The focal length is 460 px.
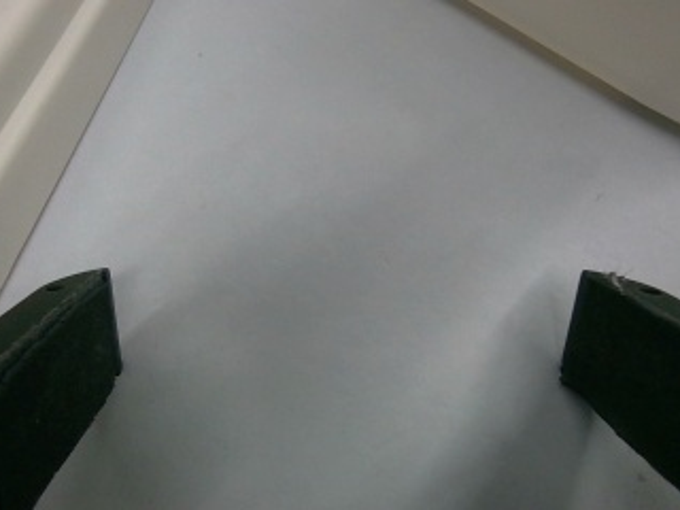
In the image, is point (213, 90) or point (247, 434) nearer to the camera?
point (247, 434)

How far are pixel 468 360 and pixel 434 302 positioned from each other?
0.015m

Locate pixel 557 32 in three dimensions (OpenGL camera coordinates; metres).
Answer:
(0.061, 0.063, -0.135)

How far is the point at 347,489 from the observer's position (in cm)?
9.1

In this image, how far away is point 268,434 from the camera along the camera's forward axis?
9.4 centimetres

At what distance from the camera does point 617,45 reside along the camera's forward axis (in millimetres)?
127

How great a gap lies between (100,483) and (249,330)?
4.2 cm

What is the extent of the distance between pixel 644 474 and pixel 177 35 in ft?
0.516

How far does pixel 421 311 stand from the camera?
108 millimetres

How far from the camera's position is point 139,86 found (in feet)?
0.421

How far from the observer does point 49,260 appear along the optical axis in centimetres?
10.4

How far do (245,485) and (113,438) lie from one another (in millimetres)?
29

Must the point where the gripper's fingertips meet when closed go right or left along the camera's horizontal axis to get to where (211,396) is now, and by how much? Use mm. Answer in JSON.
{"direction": "left", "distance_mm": 27}

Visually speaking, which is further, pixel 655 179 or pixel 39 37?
pixel 655 179

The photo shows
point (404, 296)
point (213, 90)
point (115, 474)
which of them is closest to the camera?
point (115, 474)

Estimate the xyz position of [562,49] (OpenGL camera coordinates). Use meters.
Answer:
(0.063, 0.059, -0.137)

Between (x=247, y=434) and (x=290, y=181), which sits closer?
(x=247, y=434)

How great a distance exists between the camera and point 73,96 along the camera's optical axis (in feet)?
0.361

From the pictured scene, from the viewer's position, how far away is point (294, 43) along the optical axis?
14.0 centimetres

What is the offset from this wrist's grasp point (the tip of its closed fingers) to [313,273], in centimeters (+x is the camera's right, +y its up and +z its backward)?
(-0.6, 0.3, 0.4)

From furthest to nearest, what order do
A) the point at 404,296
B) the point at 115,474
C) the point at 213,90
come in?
the point at 213,90 > the point at 404,296 > the point at 115,474

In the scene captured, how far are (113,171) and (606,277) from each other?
0.371 feet

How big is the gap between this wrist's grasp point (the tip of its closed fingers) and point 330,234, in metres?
0.013

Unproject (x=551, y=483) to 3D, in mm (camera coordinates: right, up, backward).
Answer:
(42, -45, -95)

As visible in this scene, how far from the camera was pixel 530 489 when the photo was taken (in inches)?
3.70

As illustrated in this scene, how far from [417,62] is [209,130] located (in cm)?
6.5

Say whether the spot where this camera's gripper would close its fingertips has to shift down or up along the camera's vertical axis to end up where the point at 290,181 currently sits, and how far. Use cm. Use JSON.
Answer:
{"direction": "up", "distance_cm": 2.7}
